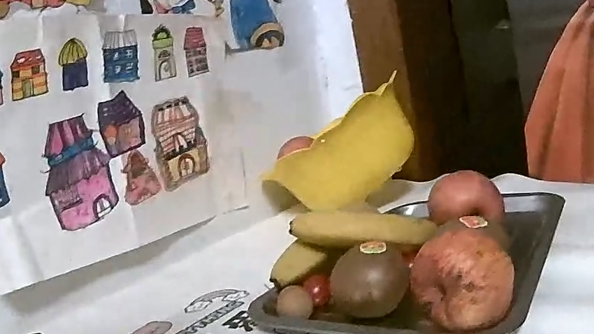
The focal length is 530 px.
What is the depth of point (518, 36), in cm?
85.0
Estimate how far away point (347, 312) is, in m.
0.354
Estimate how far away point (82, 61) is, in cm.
46.1
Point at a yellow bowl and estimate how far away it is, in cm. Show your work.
Location: (353, 157)
Edge pixels: (297, 199), (404, 115)
Size in the image = sqrt((404 - 297)^2 + (199 - 115)^2) = 136 px
Actual size ≈ 16.3 cm
Distance from the camera = focal length * actual size / size in the image = 530 * 16.3 / 136 = 63.5 cm
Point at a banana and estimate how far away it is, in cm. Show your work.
Location: (299, 261)
Edge pixels: (277, 285), (316, 247)
Size in the image = sqrt((316 - 277)^2 + (285 - 247)^2) = 54 px
Actual size ≈ 4.2 cm
Distance from the camera = focal length * actual size / size in the image = 530 * 4.2 / 54 = 41.2 cm
